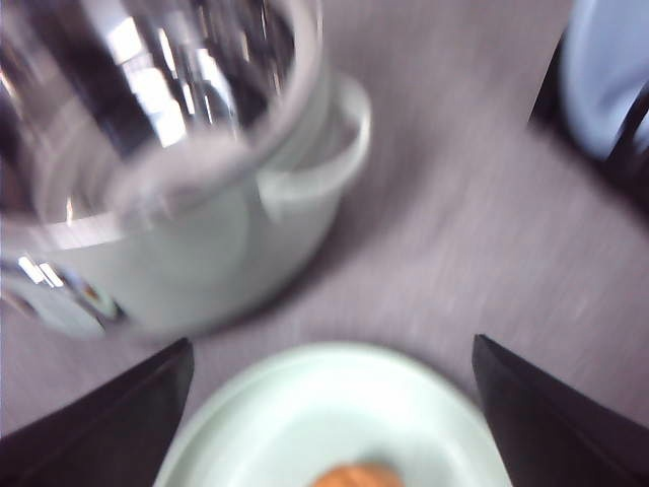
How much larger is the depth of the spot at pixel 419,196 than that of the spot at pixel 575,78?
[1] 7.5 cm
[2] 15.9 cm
[1]
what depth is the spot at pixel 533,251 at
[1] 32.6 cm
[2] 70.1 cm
[1]
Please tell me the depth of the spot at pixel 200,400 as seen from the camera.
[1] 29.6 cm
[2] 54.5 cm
[1]
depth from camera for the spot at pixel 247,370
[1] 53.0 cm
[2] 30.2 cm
[2]
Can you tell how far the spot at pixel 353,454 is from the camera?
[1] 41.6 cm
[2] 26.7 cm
[2]
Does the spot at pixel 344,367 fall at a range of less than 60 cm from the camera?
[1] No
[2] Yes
[2]
